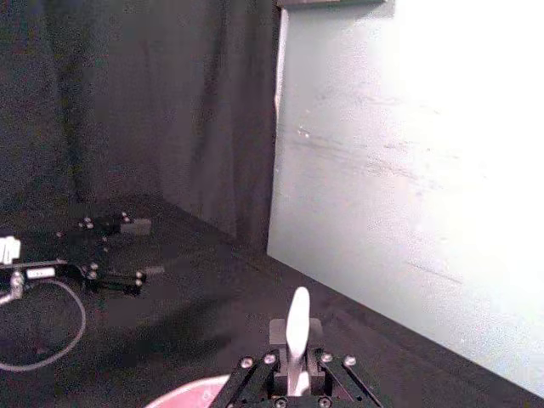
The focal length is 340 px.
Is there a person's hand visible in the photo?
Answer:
No, none is visible
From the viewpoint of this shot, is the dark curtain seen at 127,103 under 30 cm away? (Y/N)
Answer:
N
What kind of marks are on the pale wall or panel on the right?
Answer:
Faint scuffs and scratches
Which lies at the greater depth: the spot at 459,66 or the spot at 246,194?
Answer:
The spot at 246,194
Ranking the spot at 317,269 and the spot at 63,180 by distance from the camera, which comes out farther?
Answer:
The spot at 317,269
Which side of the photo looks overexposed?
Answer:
The right side
